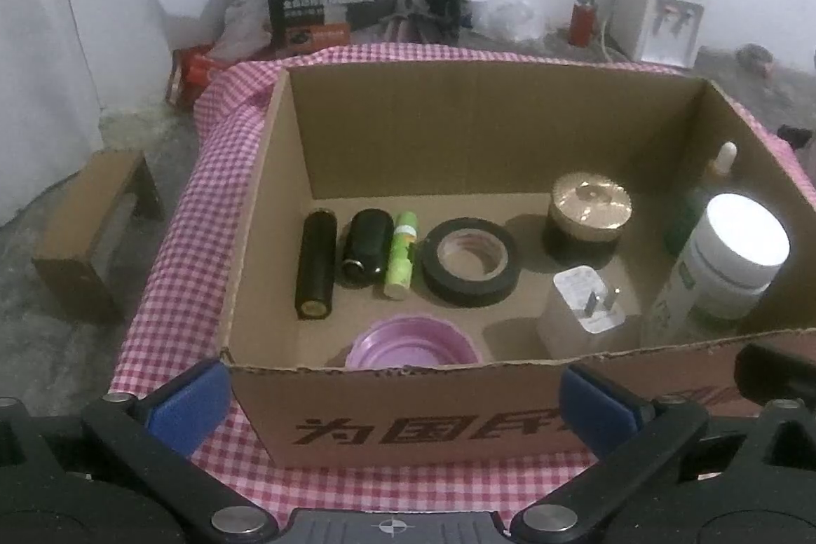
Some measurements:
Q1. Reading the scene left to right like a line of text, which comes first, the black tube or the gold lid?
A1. The black tube

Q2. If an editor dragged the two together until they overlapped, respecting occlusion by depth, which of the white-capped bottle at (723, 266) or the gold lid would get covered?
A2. The gold lid

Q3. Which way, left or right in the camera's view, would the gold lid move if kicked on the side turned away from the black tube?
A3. Left

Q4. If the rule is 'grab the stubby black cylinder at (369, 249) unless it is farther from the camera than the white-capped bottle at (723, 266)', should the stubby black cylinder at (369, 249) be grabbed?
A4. No

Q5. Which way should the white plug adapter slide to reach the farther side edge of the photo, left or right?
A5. Left

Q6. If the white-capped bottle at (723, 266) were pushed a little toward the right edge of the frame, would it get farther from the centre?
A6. Yes

